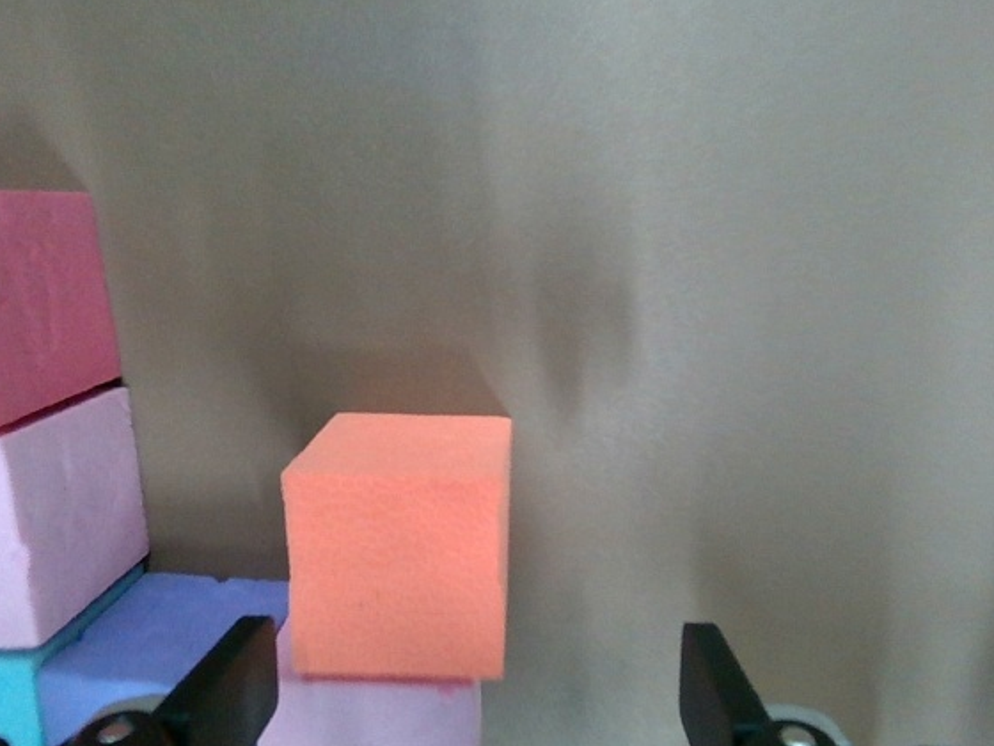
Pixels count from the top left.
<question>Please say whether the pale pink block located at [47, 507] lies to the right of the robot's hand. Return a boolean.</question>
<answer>False</answer>
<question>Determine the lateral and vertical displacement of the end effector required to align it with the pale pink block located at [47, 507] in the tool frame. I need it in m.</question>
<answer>0.122 metres to the left, then 0.030 metres up.</answer>
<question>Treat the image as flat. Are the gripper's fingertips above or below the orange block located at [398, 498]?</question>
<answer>Below.</answer>
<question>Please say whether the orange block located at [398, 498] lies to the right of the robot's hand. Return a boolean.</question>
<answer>False</answer>
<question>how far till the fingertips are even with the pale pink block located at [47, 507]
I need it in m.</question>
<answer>About 0.028 metres.</answer>
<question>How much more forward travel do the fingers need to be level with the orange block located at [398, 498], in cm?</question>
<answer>About 0.7 centimetres.</answer>
